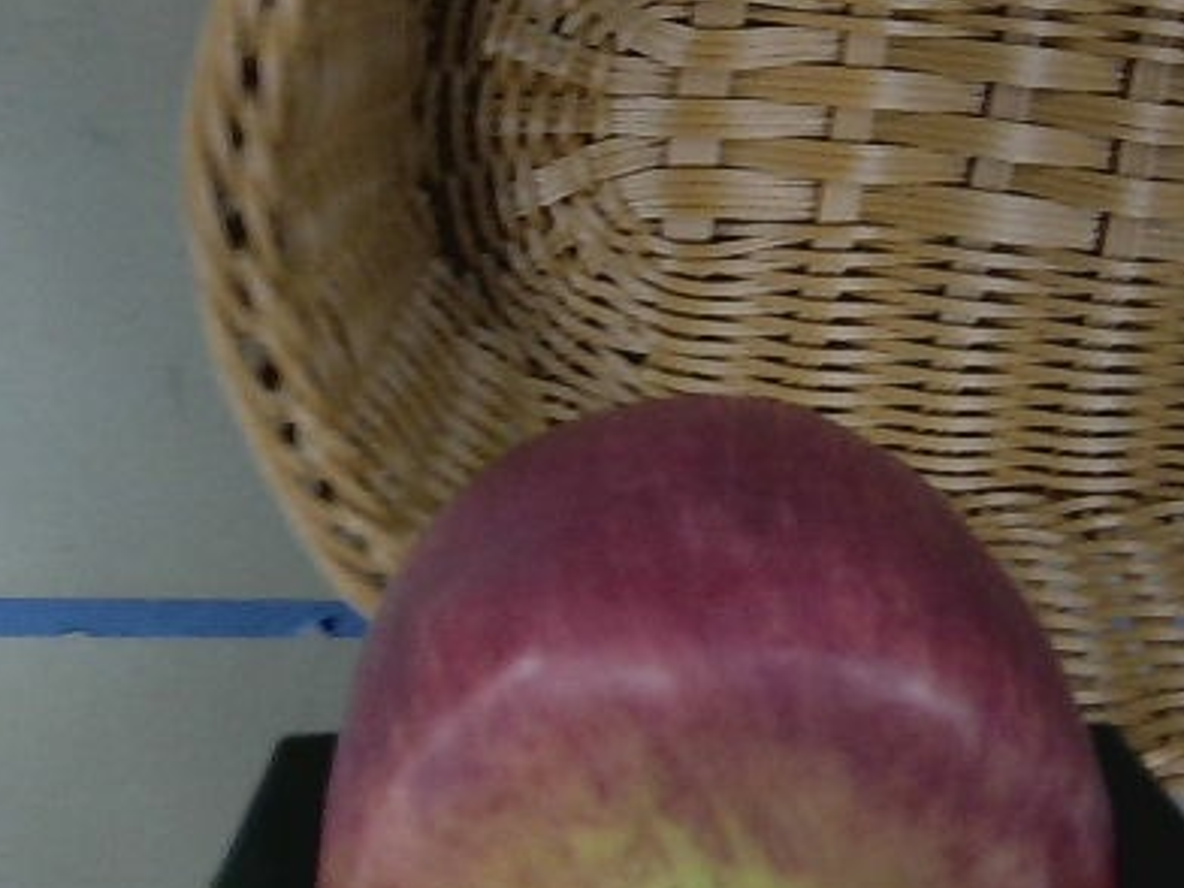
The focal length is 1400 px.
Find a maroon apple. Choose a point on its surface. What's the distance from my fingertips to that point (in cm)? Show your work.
Where the fingertips would meet: pixel (689, 783), depth ≈ 16.0 cm
Maroon apple: pixel (711, 723), depth ≈ 11.4 cm
Ahead = object depth − fingertip depth = 11.4 − 16.0 = -4.6 cm
Right of the fingertips ≈ -0.2 cm
Down from the fingertips ≈ -2.1 cm
Total distance = √(ahead² + right² + down²) = √((-4.6)² + (-0.2)² + (-2.1)²) = 5.1 cm
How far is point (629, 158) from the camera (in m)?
0.302
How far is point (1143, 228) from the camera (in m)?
0.320
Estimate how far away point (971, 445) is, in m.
0.329
